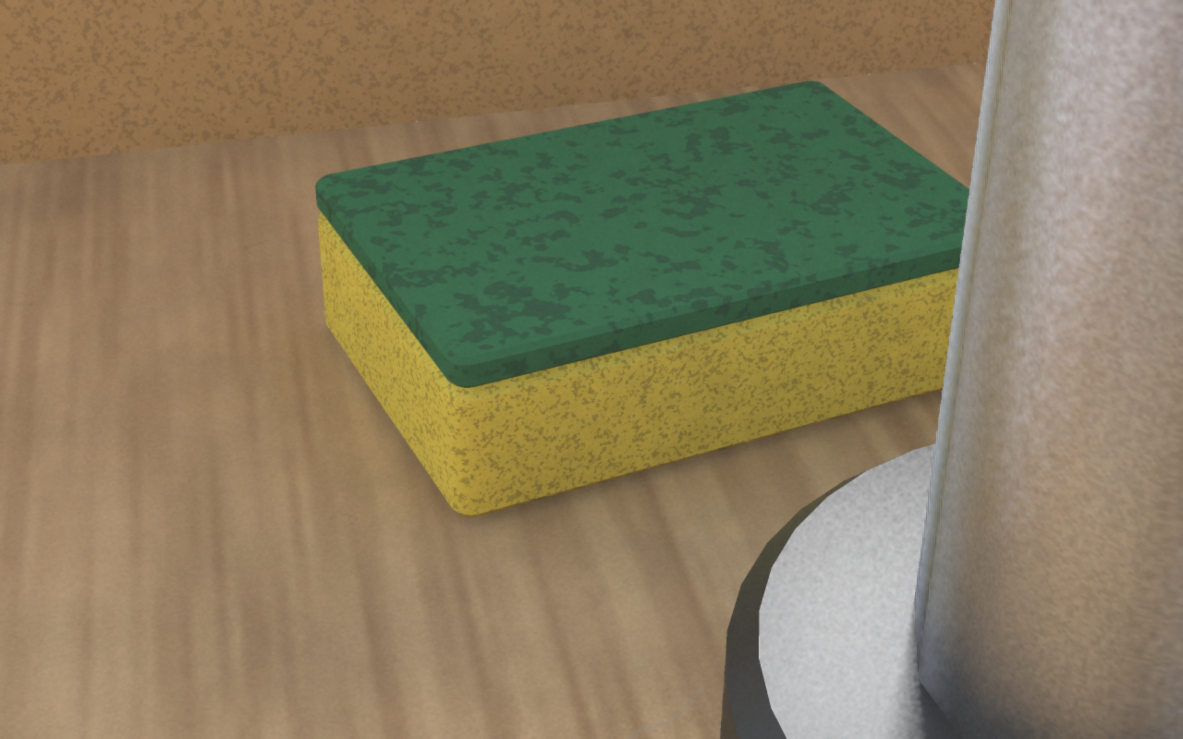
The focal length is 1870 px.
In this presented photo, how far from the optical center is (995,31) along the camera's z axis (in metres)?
0.20

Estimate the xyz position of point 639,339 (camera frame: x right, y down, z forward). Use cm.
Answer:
(0.8, -0.5, 31.2)

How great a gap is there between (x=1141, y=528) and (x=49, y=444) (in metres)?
0.21

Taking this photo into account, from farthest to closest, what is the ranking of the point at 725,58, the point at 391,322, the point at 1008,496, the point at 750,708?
the point at 725,58
the point at 391,322
the point at 750,708
the point at 1008,496

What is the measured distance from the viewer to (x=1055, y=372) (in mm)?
191

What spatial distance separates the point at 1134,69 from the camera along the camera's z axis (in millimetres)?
171

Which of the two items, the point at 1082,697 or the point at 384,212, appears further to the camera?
the point at 384,212

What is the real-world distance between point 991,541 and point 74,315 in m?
0.22

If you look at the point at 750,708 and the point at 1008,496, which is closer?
the point at 1008,496

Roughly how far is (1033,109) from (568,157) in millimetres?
182

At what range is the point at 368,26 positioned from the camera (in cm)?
43.3

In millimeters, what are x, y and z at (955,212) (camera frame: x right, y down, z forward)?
(67, -29, 343)

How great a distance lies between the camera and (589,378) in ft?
1.02

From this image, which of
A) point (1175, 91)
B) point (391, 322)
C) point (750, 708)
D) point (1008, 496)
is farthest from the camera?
point (391, 322)

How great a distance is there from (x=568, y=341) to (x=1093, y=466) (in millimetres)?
127

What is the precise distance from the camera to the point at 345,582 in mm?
303

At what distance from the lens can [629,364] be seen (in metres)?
0.31

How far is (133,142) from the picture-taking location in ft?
1.42

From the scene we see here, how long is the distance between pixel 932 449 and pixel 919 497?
0.01 metres

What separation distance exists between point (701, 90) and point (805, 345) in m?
0.15

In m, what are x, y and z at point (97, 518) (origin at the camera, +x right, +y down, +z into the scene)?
(-0.083, 0.025, 0.317)

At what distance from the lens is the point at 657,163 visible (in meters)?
0.36
